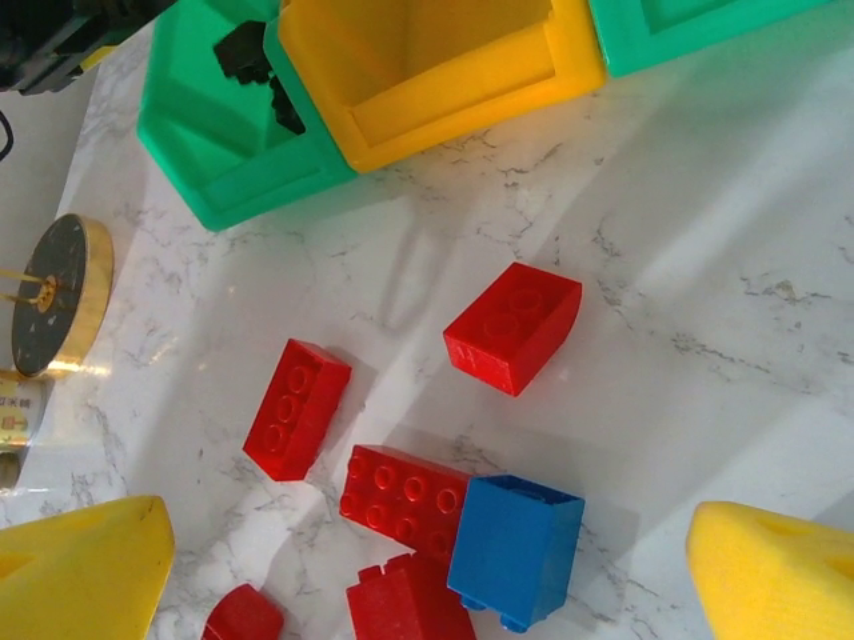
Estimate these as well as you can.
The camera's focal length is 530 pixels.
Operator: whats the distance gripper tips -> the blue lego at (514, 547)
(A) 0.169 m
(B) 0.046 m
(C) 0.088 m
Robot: (C) 0.088 m
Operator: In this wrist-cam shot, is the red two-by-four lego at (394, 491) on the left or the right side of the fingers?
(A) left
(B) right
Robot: (A) left
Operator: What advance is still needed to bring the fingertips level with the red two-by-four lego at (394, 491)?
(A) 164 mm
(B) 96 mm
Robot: (B) 96 mm
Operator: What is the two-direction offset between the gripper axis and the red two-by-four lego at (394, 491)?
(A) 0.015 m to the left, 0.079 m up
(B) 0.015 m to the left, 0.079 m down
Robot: (B) 0.015 m to the left, 0.079 m down
